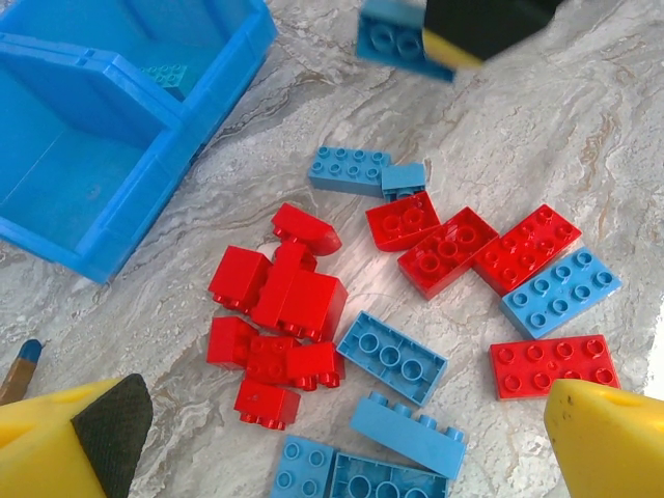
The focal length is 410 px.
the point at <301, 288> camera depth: 28.2 cm.
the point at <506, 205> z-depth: 30.5 cm.
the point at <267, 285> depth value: 29.0 cm.
